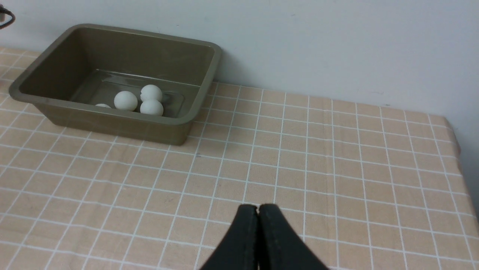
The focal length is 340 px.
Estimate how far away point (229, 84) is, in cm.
70.8
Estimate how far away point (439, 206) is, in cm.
53.7
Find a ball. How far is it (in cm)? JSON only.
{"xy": [125, 98], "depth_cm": 60.7}
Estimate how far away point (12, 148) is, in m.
0.571
